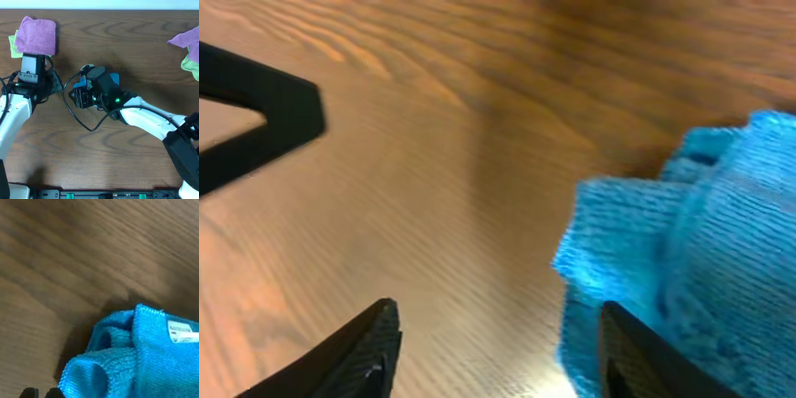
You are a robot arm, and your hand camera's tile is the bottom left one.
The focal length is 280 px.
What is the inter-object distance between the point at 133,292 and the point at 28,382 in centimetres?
11.5

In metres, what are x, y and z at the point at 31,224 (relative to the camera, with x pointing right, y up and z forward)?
(-0.049, 0.053, 0.194)

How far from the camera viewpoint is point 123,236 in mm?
240

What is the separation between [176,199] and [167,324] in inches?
4.80

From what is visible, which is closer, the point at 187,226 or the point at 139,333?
the point at 139,333

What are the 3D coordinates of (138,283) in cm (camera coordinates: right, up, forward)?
(3.2, 1.3, 24.9)

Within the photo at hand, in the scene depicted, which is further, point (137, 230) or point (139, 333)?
point (137, 230)

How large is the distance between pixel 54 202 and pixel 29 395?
0.159 metres

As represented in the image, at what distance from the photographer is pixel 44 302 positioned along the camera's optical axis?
200 mm

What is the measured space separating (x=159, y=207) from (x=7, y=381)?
0.195m

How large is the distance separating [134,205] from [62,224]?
0.234ft

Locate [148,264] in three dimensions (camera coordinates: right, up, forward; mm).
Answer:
(40, 29, 255)

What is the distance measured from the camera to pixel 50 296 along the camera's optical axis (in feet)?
0.665

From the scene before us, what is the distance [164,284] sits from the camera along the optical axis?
0.265 meters

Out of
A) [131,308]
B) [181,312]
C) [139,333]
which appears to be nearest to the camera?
[139,333]

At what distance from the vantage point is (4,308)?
0.183 m

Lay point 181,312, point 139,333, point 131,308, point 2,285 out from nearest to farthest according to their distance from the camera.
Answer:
point 2,285
point 139,333
point 131,308
point 181,312

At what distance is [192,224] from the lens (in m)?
0.285

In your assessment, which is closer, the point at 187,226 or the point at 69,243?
the point at 69,243

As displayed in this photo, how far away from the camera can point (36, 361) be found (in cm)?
19.6

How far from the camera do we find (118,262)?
237 mm

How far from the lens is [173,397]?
0.211m

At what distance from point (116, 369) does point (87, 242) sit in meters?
0.099
